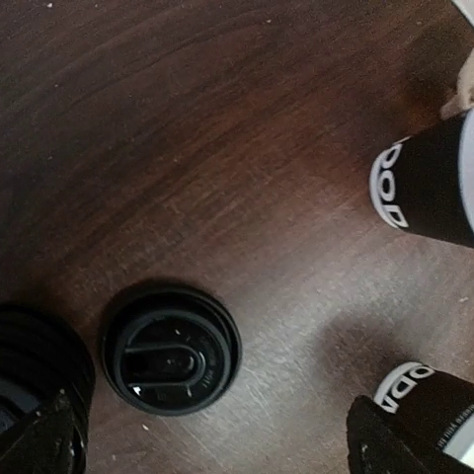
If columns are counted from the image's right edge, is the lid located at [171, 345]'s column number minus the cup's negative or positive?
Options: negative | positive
positive
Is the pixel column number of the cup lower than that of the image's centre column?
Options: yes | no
no
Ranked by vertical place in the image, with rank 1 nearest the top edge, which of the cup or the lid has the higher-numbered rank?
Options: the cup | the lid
the lid
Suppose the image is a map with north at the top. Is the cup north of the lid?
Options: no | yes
yes
